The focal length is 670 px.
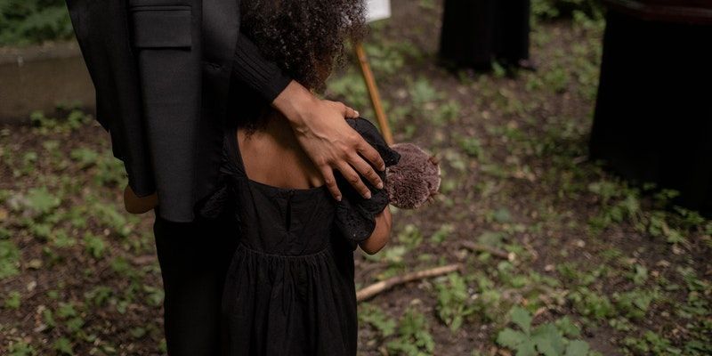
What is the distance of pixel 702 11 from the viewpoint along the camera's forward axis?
381cm

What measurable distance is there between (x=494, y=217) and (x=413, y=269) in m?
0.83

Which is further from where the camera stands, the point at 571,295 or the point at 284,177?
the point at 571,295

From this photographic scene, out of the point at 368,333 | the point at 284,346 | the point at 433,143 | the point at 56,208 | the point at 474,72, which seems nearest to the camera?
the point at 284,346

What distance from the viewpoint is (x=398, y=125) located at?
223 inches

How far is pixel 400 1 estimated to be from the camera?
876 centimetres

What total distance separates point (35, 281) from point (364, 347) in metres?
1.78

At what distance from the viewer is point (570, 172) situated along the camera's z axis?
498 cm

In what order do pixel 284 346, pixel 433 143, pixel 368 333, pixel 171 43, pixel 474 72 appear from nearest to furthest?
pixel 171 43
pixel 284 346
pixel 368 333
pixel 433 143
pixel 474 72

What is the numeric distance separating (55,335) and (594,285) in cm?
285

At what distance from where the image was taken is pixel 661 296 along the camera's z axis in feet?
12.0

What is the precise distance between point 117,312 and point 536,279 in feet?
7.51

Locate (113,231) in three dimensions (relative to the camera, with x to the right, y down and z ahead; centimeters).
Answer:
(-146, 32, 405)

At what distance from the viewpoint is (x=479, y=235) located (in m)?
4.33

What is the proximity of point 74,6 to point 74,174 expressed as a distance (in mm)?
3065

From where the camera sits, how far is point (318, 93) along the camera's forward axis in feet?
6.67

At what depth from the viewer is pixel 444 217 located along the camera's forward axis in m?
4.54

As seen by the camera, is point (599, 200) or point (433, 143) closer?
point (599, 200)

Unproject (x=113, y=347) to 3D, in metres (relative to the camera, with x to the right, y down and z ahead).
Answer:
(-1.15, 0.81, 3.20)

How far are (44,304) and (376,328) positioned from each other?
66.4 inches

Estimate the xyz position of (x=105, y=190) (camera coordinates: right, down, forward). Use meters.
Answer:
(-1.65, 0.08, 4.44)

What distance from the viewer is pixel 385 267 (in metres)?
4.00

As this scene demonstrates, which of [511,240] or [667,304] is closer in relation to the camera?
[667,304]
